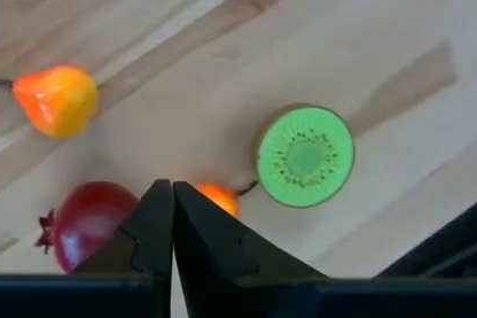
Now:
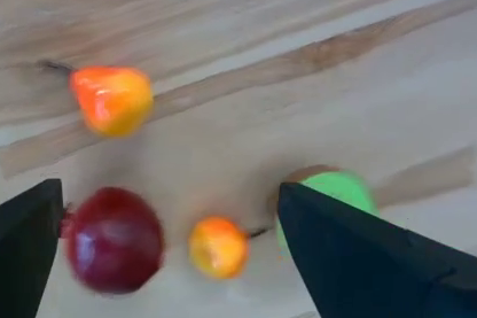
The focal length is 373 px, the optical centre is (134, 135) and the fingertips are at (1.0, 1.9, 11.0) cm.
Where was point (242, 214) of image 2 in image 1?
[226, 174]
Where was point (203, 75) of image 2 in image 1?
[143, 50]
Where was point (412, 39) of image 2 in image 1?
out of view
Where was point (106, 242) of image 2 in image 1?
[87, 239]
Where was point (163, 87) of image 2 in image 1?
[105, 75]
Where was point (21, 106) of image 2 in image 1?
out of view
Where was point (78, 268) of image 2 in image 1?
[69, 270]
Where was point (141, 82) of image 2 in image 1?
[76, 76]
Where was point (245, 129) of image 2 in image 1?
[203, 91]
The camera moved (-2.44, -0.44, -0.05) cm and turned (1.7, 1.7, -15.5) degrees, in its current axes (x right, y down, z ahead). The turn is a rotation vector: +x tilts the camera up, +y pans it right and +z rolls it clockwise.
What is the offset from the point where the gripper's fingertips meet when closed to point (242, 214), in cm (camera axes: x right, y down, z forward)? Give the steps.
Match in image 1: (226, 174)
Lens distortion: small
Without the rotation = (226, 174) rotated by (-1.7, -1.7, 15.5) degrees = (200, 206)
Disparity in x = 200 - 242 = -42 px
Pixels from centre = 200 - 134 = 66 px
Depth = (focal length * move right - pixels from centre * move ahead) / disparity = (373 * (-2.44) - 66 * (-0.05)) / (-42) = (-910.12 - (-3.3)) / (-42) = -906.82 / (-42) = 21.6 cm
Right of the camera = (x - centre x) * depth / focal length = (242 - 134) * 21.6 / 373 = 6.3 cm
Down from the camera = (y - centre y) * depth / focal length = (214 - 135) * 21.6 / 373 = 4.6 cm
Offset = (right, down, depth) - fingertips = (6.3, 4.6, 21.6) - (1.0, 1.9, 11.0) = (5.3, 2.7, 10.6) cm
If I closed now, would that point be between the fingertips? no
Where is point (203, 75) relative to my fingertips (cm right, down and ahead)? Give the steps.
Match in image 1: (143, 50)
Lens distortion: small
Without the rotation = (143, 50) rotated by (-1.7, -1.7, 15.5) degrees = (153, 65)
Disparity in x = 153 - 203 = -50 px
Pixels from centre = 153 - 134 = 19 px
Depth = (focal length * move right - pixels from centre * move ahead) / disparity = (373 * (-2.44) - 19 * (-0.05)) / (-50) = (-910.12 - (-0.95)) / (-50) = -909.17 / (-50) = 18.2 cm
Right of the camera = (x - centre x) * depth / focal length = (203 - 134) * 18.2 / 373 = 3.4 cm
Down from the camera = (y - centre y) * depth / focal length = (75 - 135) * 18.2 / 373 = -2.9 cm
Offset = (right, down, depth) - fingertips = (3.4, -2.9, 18.2) - (1.0, 1.9, 11.0) = (2.4, -4.8, 7.2) cm
If I closed now, would that point be between the fingertips? no
